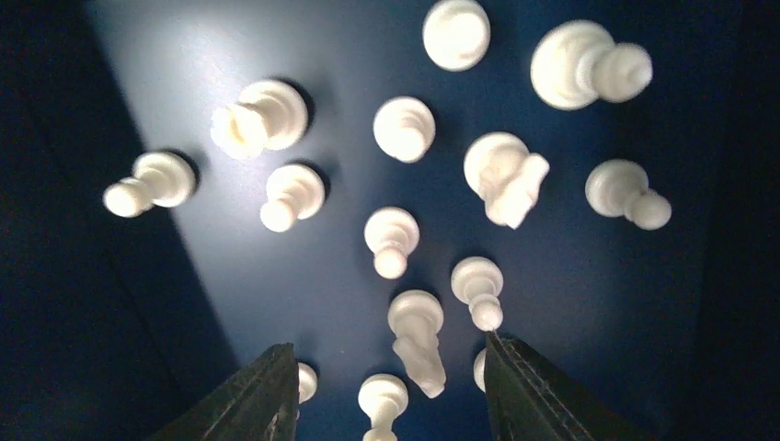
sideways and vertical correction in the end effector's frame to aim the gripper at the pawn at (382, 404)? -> 0.6 cm left, 4.4 cm down
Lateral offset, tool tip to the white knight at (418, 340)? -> 0.5 cm right
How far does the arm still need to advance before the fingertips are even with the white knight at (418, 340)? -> 1.6 cm
